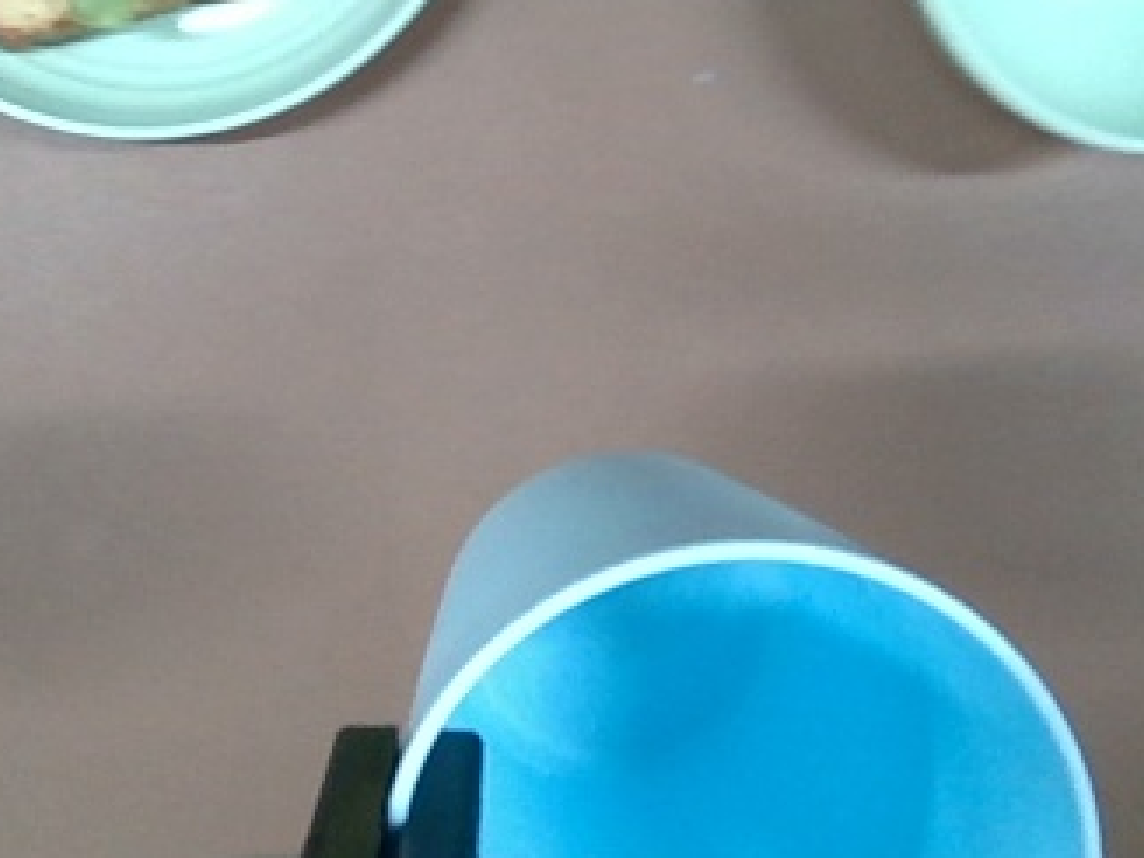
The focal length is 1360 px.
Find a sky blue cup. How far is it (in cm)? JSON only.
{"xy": [746, 723], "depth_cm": 21.1}
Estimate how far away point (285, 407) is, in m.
0.401
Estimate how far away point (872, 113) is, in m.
0.390
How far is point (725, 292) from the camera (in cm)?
39.7
